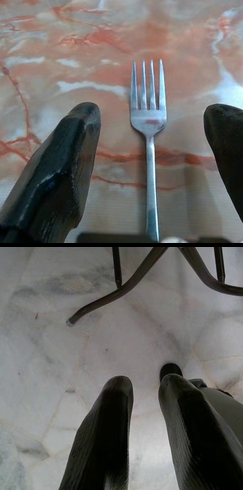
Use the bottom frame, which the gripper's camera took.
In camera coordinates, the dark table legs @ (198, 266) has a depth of 37 cm.
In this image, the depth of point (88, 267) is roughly 70 cm.
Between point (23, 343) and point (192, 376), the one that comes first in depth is point (192, 376).
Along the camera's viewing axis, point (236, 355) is 62 cm out.
